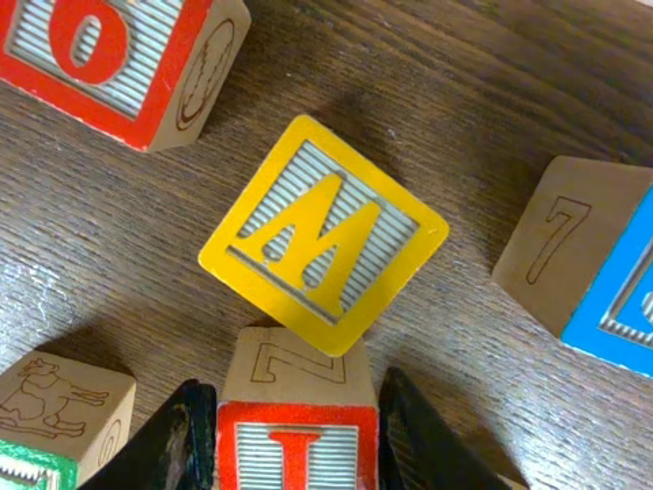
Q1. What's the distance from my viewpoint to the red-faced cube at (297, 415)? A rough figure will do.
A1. 8 centimeters

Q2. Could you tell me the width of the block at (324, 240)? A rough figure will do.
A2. 3 centimeters

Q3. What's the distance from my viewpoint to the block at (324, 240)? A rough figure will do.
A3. 7 centimeters

